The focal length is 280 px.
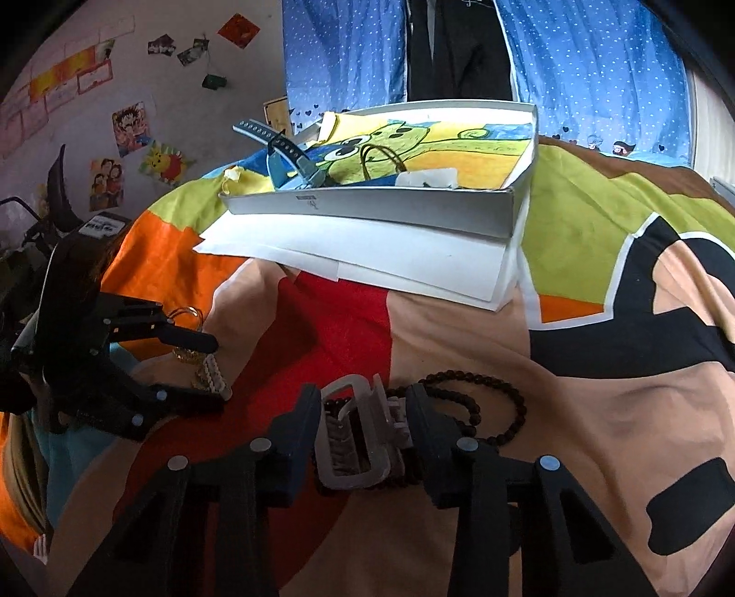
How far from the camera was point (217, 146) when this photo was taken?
1685 mm

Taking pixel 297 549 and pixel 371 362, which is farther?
pixel 371 362

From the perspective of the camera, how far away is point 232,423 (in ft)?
0.555

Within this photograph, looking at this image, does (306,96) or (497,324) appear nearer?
(497,324)

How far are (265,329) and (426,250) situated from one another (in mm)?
137

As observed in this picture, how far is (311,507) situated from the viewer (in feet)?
0.408

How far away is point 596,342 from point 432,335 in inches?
4.45

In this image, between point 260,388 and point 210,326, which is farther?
point 210,326

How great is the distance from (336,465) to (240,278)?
197 mm

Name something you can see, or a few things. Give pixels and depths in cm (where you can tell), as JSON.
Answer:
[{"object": "grey tray", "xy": [368, 208], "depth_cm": 19.9}, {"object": "black bead bracelet", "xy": [487, 404]}, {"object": "blue watch", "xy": [285, 151], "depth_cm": 22.0}]

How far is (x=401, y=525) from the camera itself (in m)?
0.103

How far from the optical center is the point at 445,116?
0.963 feet

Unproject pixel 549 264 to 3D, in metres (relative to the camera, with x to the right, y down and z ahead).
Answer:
(0.135, -0.040, 0.169)

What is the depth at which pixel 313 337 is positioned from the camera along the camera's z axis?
0.651 feet

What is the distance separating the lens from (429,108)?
0.301m

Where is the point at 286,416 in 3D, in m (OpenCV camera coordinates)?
(-0.027, 0.034, 0.093)

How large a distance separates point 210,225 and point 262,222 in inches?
6.66

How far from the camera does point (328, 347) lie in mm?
190
